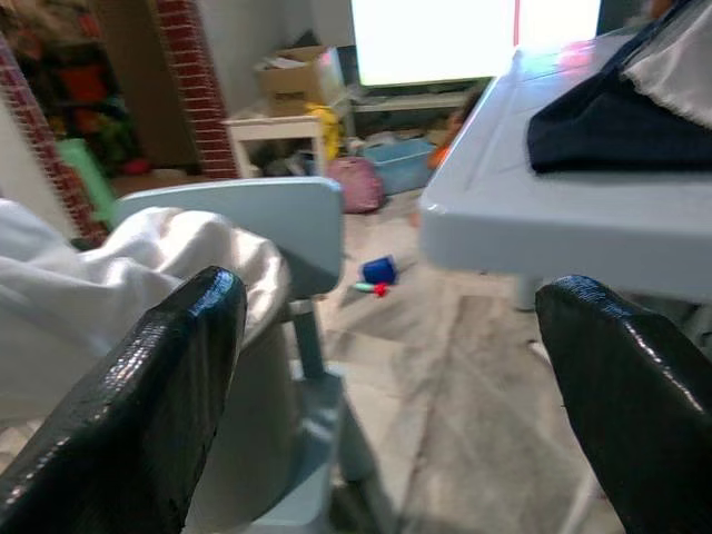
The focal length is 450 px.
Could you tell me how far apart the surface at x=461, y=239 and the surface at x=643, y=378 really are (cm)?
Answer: About 19.5 cm.
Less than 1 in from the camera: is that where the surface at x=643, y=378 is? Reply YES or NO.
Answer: NO
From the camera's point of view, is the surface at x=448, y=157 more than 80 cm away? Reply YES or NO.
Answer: NO
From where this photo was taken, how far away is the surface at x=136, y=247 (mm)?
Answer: Its depth is about 503 mm.
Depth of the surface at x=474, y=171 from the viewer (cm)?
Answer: 29.9 cm, roughly.
